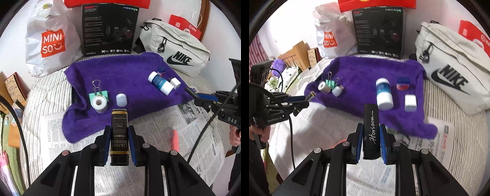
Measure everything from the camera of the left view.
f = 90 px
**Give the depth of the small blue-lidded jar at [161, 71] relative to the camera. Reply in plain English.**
The small blue-lidded jar at [161, 71] sits 26.3 centimeters from the camera.

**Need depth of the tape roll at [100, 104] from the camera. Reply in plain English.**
The tape roll at [100, 104] has a depth from the camera of 17.6 centimeters.

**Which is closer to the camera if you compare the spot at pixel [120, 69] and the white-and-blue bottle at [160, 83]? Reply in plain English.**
Of the spot at pixel [120, 69] and the white-and-blue bottle at [160, 83], the shallower in depth is the white-and-blue bottle at [160, 83].

